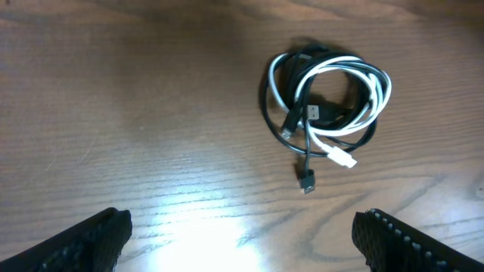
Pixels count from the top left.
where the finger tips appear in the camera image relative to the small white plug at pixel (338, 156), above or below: Below.
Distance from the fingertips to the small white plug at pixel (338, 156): 0.133 m.
